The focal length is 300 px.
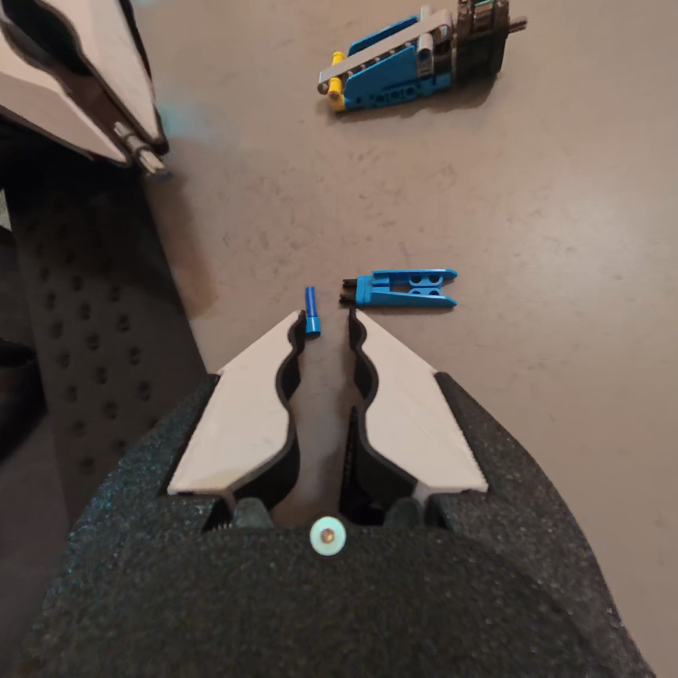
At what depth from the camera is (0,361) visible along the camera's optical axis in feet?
0.60

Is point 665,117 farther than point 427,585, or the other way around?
point 665,117

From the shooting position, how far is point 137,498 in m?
0.06

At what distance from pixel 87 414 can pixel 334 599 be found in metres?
0.18

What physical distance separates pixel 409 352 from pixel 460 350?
0.05m

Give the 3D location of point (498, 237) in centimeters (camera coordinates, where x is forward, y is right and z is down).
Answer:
(14.5, 7.5, -4.8)

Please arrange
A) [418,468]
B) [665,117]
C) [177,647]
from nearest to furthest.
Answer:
[177,647]
[418,468]
[665,117]

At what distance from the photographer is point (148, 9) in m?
0.24

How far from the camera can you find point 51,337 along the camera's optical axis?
0.18 m

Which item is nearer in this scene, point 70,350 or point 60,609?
point 60,609

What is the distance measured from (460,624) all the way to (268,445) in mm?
47

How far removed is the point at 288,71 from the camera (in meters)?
0.20

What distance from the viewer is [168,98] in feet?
0.73

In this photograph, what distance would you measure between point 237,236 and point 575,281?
0.18m

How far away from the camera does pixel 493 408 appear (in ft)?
0.44

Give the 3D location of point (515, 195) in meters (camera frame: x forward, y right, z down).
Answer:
(0.146, 0.084, -0.068)

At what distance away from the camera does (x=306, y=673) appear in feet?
0.12

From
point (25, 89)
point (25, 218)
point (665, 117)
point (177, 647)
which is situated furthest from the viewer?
point (25, 218)

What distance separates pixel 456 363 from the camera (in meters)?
0.14

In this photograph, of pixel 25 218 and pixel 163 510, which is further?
pixel 25 218

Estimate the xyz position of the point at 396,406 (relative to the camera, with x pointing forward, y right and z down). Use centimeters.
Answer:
(8.3, 1.6, 1.9)

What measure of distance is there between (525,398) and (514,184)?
0.10 m

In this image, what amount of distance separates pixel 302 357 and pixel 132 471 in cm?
10.1
